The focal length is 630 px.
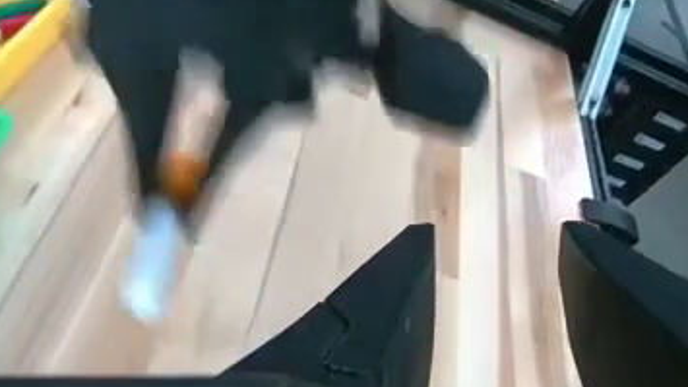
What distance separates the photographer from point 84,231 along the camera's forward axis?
38.5 centimetres

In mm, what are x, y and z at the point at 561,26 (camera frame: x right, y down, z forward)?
(259, -200, 709)

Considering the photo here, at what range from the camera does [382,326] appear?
0.228 ft

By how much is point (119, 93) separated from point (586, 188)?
0.466m

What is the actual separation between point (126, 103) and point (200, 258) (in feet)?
0.625

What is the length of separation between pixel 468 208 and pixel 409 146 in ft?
0.234

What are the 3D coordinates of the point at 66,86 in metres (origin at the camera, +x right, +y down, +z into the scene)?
(-0.179, -0.072, 0.441)

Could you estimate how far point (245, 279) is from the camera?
1.310 ft

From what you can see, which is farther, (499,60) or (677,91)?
(677,91)

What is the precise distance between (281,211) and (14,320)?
0.161m

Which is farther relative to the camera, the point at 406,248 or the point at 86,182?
the point at 86,182

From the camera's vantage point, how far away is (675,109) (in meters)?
0.743

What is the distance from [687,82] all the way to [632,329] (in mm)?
804

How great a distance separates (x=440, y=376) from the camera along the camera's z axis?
1.321 ft

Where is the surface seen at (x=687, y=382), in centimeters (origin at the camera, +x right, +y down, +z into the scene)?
(3.5, 1.9, 6.0)

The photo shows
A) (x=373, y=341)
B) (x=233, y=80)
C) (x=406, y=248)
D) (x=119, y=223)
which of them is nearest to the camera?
(x=373, y=341)

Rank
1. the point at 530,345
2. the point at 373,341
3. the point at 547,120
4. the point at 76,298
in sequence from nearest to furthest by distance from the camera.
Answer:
the point at 373,341
the point at 76,298
the point at 530,345
the point at 547,120

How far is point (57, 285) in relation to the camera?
0.362 metres

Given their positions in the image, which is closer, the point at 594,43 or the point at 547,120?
the point at 547,120

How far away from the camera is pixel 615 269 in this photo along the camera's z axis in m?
0.081

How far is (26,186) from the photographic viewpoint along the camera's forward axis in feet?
1.278

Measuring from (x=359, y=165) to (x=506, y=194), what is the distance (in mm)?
134

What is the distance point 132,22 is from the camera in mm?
202
